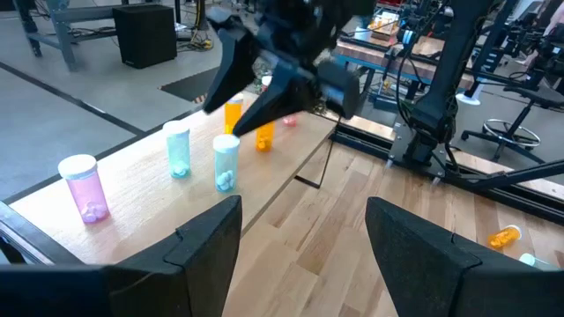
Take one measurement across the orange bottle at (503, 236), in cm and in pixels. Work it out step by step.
Real span ≈ 5.8 cm
Opposite edges: (489, 243), (519, 229)
Span in pixels = √((519 − 489)² + (243 − 229)²) = 33 px
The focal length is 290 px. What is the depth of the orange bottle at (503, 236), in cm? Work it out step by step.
Depth = focal length × real span / span in pixels = 290 × 5.8 / 33 = 51.0 cm
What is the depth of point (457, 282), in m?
0.062
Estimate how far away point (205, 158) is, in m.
0.357
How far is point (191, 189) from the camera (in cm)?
31.0
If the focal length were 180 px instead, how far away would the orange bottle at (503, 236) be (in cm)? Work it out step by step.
Depth = focal length × real span / span in pixels = 180 × 5.8 / 33 = 31.6 cm
